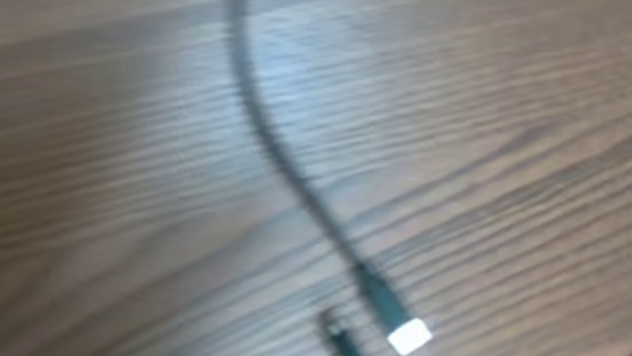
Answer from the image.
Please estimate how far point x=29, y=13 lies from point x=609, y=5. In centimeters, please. about 27.7 cm
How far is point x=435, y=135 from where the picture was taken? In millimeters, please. about 313 mm
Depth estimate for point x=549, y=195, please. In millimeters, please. about 329 mm
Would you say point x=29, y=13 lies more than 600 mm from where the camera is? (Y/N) N
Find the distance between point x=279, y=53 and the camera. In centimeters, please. about 29.4 cm
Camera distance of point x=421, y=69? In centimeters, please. about 30.9 cm
